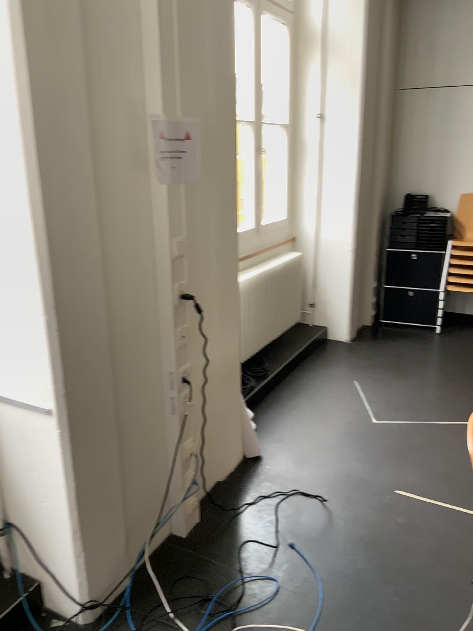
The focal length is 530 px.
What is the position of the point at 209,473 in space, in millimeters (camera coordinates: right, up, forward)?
(-132, -831, 2662)

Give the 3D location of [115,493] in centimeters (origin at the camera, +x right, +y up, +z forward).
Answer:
(-45, -69, 198)

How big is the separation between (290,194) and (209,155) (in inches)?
90.3

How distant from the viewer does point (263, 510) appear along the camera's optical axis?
2461 millimetres

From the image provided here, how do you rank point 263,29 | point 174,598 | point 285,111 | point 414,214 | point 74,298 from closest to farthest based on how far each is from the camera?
point 74,298
point 174,598
point 263,29
point 285,111
point 414,214

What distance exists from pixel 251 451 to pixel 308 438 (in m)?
0.37

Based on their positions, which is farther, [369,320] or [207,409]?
[369,320]

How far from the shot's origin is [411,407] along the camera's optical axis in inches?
136

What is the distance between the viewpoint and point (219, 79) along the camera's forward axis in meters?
2.24

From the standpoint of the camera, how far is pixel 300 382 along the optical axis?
3832mm

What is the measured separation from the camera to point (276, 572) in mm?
2104

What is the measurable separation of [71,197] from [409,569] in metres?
1.89

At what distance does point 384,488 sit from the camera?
2.62m

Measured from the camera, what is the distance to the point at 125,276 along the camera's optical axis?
1.88 metres

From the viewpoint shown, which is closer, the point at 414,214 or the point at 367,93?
the point at 367,93

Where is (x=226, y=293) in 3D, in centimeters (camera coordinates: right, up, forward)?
(-4, 7, 254)

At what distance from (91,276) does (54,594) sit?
3.79 feet

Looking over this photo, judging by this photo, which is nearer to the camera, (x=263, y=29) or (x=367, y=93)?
(x=263, y=29)

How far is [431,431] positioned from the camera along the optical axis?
3.14 meters

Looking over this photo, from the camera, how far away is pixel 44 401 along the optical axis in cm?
163

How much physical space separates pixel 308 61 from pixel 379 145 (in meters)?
1.13

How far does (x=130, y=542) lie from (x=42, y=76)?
1694mm

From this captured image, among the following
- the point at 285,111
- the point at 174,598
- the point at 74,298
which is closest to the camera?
the point at 74,298
